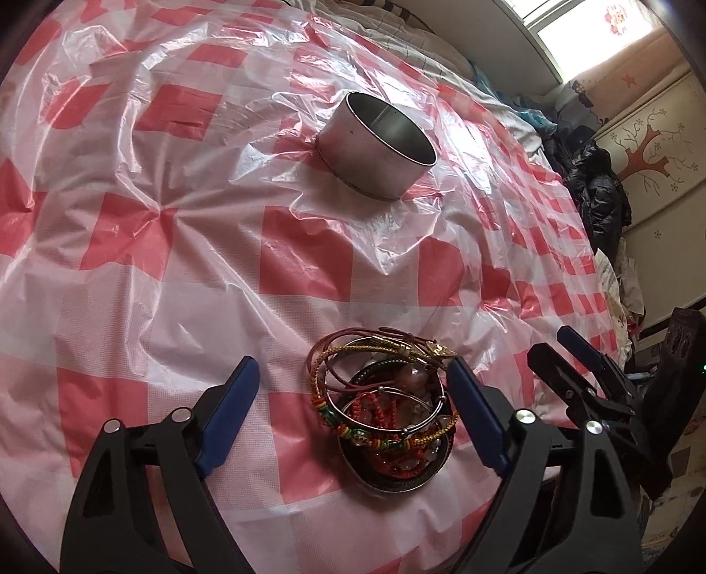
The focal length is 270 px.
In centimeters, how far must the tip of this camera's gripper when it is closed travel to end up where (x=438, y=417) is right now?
6.0

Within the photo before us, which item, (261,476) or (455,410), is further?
(455,410)

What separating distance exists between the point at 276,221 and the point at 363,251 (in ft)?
0.190

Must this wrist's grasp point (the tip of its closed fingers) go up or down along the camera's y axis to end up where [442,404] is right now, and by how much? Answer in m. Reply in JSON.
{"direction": "down", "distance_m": 0.029}

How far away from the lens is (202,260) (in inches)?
5.08

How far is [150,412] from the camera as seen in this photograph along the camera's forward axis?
0.077 metres

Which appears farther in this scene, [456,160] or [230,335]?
[456,160]

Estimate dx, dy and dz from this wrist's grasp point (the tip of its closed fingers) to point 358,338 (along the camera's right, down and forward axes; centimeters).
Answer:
(0.4, -0.5, 2.8)

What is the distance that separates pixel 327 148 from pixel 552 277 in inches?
16.08

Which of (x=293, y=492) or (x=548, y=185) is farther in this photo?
(x=548, y=185)

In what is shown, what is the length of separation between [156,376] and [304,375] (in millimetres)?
71

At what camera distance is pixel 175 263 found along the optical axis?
0.122 metres

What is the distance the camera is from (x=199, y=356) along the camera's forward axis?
10.2 cm

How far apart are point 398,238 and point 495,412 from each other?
0.482 ft

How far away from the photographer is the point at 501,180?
419mm

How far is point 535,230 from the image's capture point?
39.9cm

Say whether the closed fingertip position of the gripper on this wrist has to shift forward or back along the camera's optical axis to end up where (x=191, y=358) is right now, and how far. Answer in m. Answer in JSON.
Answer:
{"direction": "back", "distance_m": 0.031}

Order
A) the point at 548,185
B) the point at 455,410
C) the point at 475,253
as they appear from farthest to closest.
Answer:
the point at 548,185 > the point at 475,253 > the point at 455,410

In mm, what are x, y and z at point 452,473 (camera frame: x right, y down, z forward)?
(68, 125, 143)

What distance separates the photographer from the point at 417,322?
18.6cm

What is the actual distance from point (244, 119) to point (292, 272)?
0.131 metres

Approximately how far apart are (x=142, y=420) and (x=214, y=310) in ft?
0.205

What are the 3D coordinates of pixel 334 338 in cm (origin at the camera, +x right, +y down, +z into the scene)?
(-0.9, 2.7, 14.6)

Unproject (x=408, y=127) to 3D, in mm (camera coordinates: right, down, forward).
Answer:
(58, -161, 235)

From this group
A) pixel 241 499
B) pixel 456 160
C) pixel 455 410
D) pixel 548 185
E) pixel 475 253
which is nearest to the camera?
pixel 241 499

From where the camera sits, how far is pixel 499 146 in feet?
1.806

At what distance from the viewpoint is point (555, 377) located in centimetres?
11.7
